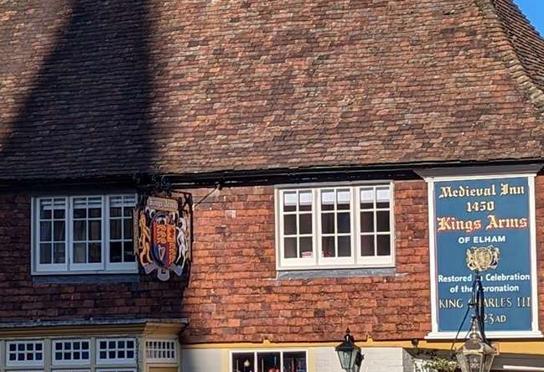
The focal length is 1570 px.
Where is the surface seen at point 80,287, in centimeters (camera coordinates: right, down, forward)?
(-307, 164, 2523)

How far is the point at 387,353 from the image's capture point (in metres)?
23.6

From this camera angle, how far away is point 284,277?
79.8 feet

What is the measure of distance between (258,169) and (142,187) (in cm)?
197

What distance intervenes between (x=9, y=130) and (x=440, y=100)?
7338mm

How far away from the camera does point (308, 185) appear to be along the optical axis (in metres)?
24.4

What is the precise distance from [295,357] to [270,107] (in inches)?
164

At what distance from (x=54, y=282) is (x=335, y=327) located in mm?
4751

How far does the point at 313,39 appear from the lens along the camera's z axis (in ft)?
87.4

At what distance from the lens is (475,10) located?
25923mm

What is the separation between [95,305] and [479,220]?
20.8 feet

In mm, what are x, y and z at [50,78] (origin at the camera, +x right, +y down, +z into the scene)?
(-3868, -1880, 27589)

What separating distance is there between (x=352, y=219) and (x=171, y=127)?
11.9ft

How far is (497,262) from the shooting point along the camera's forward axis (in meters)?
23.2

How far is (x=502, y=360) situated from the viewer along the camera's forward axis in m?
23.2

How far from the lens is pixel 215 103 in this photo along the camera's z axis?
26.0 meters

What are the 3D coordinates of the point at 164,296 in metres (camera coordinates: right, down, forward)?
(-1.70, 1.75, 24.90)

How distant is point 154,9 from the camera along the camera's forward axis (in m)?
28.4
